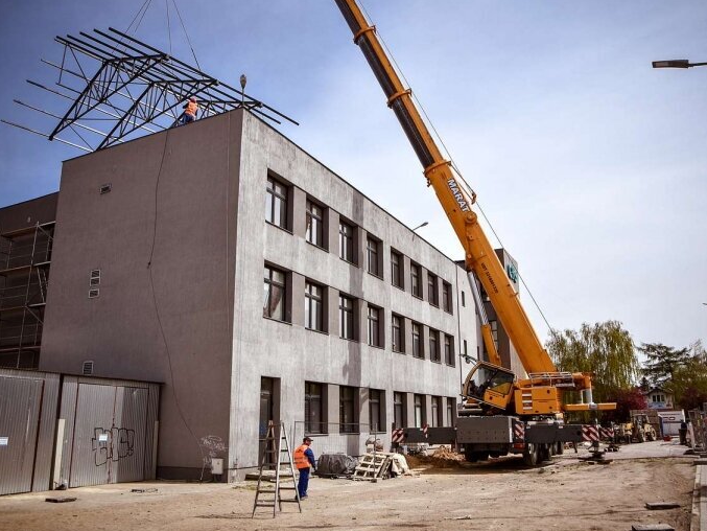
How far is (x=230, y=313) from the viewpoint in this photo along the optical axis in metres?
18.2

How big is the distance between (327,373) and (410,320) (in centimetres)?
913

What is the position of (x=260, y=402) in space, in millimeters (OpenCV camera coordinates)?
(-2916, 4317, 19166)

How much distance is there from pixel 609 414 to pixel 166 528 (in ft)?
179

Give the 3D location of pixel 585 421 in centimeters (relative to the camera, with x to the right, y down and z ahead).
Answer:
(1910, 1286, 4949)

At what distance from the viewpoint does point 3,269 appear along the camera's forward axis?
87.3 feet

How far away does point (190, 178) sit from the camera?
2035 cm

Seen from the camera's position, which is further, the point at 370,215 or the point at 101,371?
the point at 370,215

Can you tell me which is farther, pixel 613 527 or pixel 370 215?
pixel 370 215

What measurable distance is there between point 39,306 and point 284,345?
1137 cm

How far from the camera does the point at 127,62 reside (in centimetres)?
2211

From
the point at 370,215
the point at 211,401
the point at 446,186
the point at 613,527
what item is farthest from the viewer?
the point at 370,215

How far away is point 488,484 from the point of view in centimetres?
1654

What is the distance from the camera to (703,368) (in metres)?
58.8

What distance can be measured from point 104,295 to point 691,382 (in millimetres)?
57259

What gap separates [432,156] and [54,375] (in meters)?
14.7

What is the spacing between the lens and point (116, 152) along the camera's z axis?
22.3 meters

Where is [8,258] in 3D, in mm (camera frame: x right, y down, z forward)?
(-14813, -292, 26531)

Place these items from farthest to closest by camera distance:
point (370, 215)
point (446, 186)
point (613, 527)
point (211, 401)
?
point (370, 215)
point (446, 186)
point (211, 401)
point (613, 527)

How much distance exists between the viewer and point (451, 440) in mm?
21194

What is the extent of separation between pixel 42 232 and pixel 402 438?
16881 mm

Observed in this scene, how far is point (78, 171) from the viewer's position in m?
23.1

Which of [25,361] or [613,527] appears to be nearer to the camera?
[613,527]
